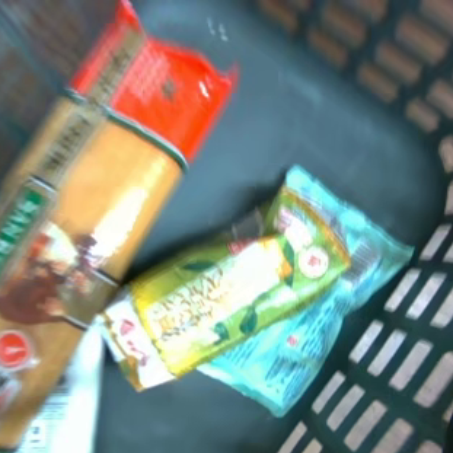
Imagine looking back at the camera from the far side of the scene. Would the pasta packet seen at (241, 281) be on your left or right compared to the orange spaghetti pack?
left
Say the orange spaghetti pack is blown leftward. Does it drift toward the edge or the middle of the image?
the edge
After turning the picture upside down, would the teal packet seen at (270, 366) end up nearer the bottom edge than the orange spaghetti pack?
no
